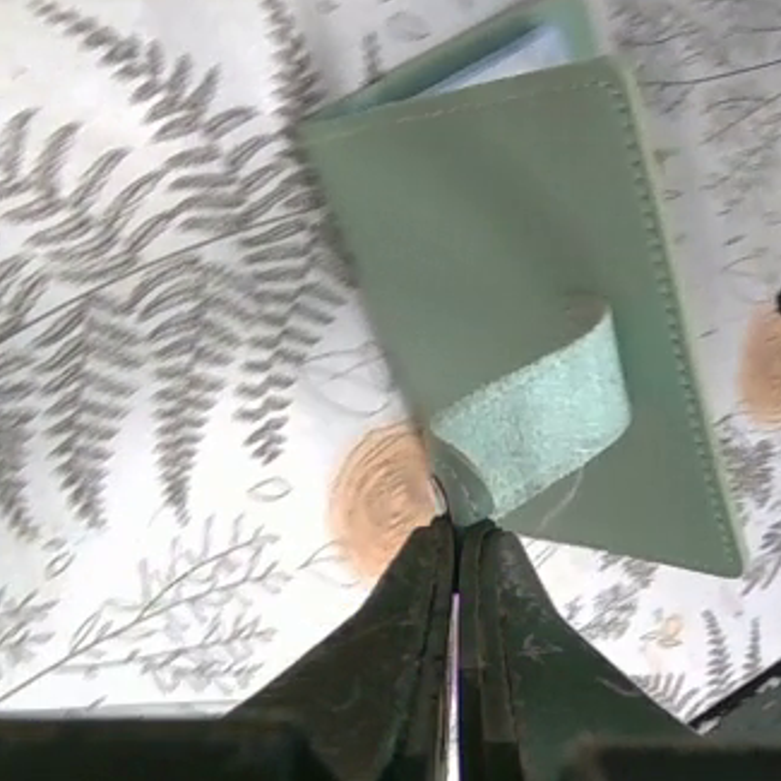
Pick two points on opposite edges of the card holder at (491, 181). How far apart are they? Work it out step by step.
True size ≈ 12.2 cm
Edge pixels: (441, 46), (639, 557)
Size in pixels = √((639 − 441)² + (557 − 46)²) = 548 px
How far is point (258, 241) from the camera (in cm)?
21.4
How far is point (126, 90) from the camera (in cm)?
19.2
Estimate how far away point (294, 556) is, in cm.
23.4
